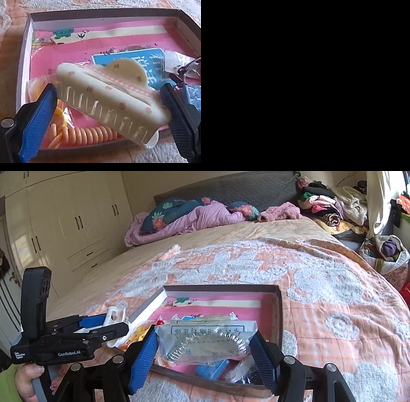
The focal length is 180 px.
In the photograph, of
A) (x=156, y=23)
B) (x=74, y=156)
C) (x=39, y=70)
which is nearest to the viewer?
(x=74, y=156)

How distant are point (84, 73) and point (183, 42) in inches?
10.95

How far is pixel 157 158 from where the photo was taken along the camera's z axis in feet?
0.637

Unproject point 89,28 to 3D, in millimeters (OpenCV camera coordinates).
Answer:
(-20, -95, 320)

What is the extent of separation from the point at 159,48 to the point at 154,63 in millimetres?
42

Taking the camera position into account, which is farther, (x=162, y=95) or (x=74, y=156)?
(x=74, y=156)

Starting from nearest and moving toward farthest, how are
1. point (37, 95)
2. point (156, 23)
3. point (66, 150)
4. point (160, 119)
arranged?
point (160, 119) < point (66, 150) < point (37, 95) < point (156, 23)

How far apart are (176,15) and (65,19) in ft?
0.741

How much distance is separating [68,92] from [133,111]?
0.041 m

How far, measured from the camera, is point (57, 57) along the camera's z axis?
27.1 centimetres

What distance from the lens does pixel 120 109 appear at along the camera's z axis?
0.336ft

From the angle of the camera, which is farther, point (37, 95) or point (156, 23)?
point (156, 23)

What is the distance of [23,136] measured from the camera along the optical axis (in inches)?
2.82

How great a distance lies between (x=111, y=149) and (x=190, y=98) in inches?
4.55

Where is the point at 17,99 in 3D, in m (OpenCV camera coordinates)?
(-0.087, 0.023, 0.180)

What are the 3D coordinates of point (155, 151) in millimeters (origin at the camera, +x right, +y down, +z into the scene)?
(62, 84, 198)

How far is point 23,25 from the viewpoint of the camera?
12.24 inches

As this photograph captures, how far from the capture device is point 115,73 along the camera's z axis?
0.118m

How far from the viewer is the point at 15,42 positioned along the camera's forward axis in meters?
0.281

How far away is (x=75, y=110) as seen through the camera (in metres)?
0.213

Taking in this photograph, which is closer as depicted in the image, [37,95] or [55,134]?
[55,134]

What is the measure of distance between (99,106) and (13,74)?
18.4cm

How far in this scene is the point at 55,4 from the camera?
36.8cm
